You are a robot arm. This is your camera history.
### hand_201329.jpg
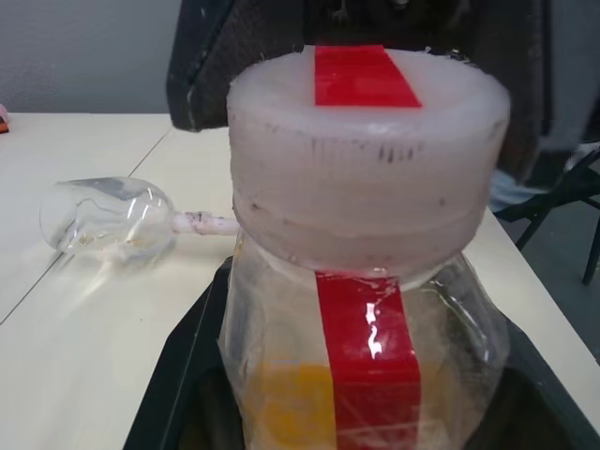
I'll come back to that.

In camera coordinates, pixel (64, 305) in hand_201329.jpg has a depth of 0.26 metres.
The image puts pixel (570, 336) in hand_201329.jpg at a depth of 0.24 metres.
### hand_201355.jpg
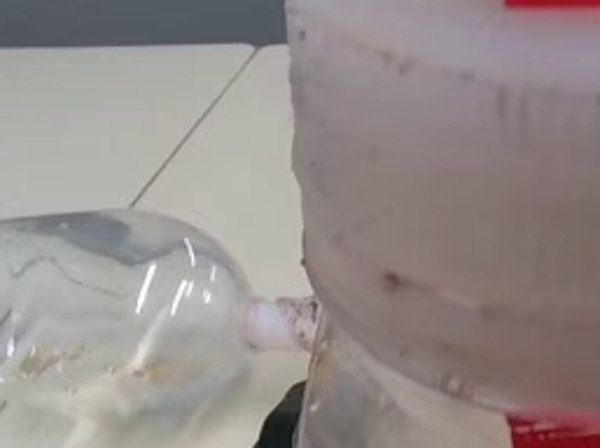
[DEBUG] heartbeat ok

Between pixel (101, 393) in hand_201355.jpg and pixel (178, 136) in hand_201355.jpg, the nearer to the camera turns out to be pixel (101, 393) in hand_201355.jpg.
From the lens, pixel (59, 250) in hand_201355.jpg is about 0.29 metres away.
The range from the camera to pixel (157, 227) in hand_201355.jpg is 0.29 metres.
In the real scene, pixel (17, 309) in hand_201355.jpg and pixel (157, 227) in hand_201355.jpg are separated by 0.05 metres, point to point.
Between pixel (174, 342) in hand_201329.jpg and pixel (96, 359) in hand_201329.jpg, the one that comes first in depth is pixel (174, 342) in hand_201329.jpg.
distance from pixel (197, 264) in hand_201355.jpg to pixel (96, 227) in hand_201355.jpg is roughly 0.03 metres
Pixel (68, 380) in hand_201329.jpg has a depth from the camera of 0.21 metres.
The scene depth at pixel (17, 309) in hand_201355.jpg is 0.29 metres.
